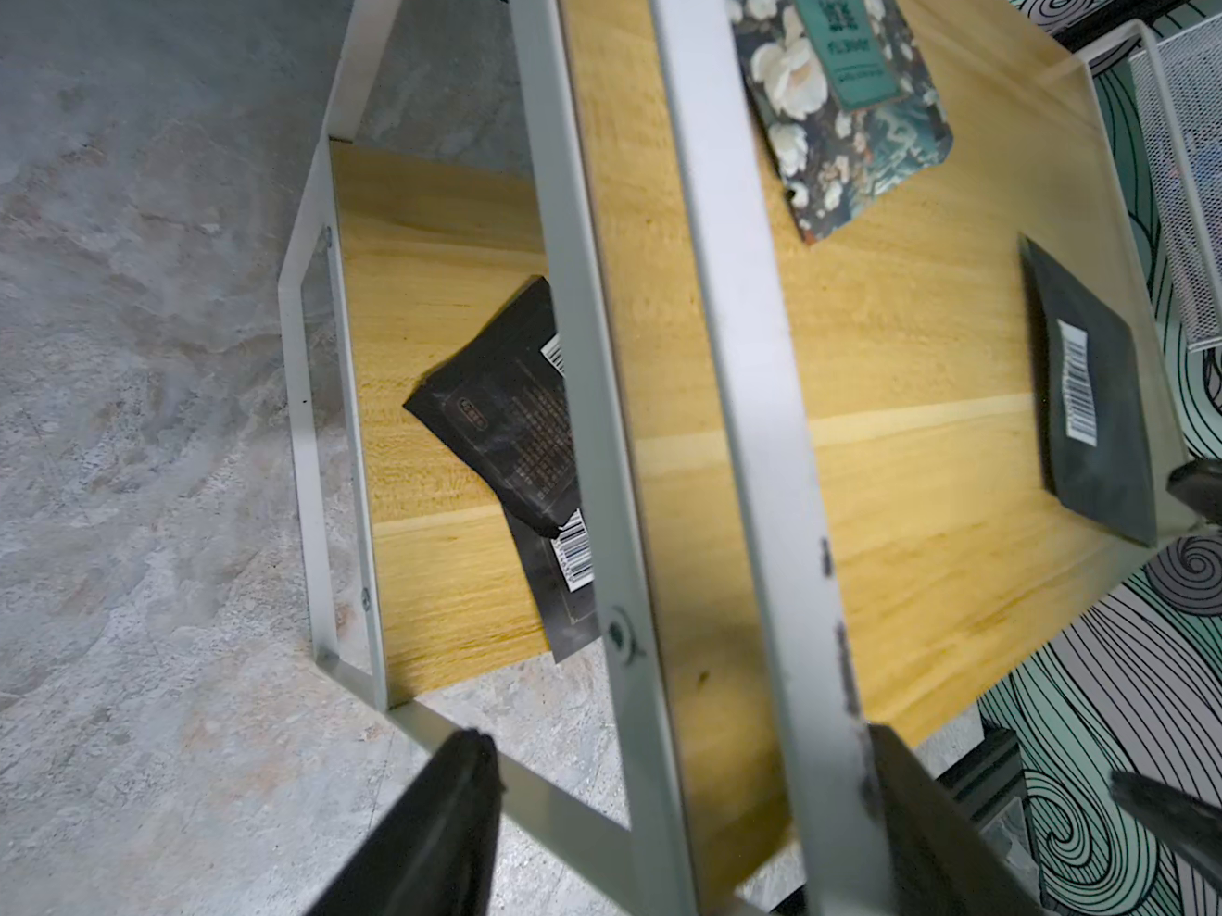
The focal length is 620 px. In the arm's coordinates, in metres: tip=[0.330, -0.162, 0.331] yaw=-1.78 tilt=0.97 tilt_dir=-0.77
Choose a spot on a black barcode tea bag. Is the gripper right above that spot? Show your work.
Black barcode tea bag: pixel (1088, 386)
Going straight down, the gripper lands at: (672, 757)
Offset right in the image: about 0.170 m
Offset up in the image: about 0.087 m
Image right, in the arm's axes = (cos(yaw), sin(yaw)) = (cos(-1.78), sin(-1.78)) = (-0.208, -0.978)
Image up, in the arm's axes = (-sin(yaw), cos(yaw)) = (0.978, -0.208)
Move = offset right * image right + offset up * image up = 0.170 * (-0.208, -0.978) + 0.087 * (0.978, -0.208) = (0.050, -0.184) m
Target = tip + move = (0.330, -0.162) + (0.050, -0.184) = (0.380, -0.346) m
Distance to move = sqrt(0.050^2 + (-0.184)^2) = 0.191 m
Lined up (within 0.02 m)? 0.191 >= 0.02, so no
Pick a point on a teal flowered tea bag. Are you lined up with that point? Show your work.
Teal flowered tea bag: pixel (828, 57)
Going straight down, the gripper lands at: (672, 757)
Offset right in the image: about 0.025 m
Offset up in the image: about 0.123 m
Image right, in the arm's axes = (cos(yaw), sin(yaw)) = (cos(-1.78), sin(-1.78)) = (-0.208, -0.978)
Image up, in the arm's axes = (-sin(yaw), cos(yaw)) = (0.978, -0.208)
Move = offset right * image right + offset up * image up = 0.025 * (-0.208, -0.978) + 0.123 * (0.978, -0.208) = (0.115, -0.050) m
Target = tip + move = (0.330, -0.162) + (0.115, -0.050) = (0.445, -0.212) m
Distance to move = sqrt(0.115^2 + (-0.050)^2) = 0.125 m
Lined up (within 0.02 m)? 0.125 >= 0.02, so no
